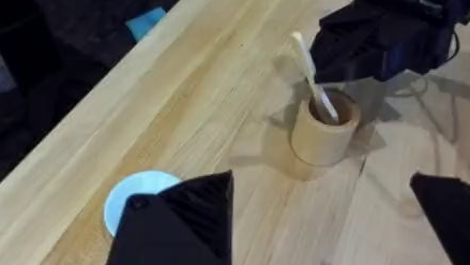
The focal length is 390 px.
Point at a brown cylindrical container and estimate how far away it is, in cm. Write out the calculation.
Location: (320, 140)
Edge pixels: (298, 116), (350, 138)
Size in the image = sqrt((350 - 298)^2 + (138 - 116)^2) = 56 px
Physical size: about 5.5 cm
Distance from the camera = focal length * physical size / size in the image = 390 * 5.5 / 56 = 38.3 cm
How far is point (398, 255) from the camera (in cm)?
35.5
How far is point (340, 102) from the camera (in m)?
0.396
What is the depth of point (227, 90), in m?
0.470
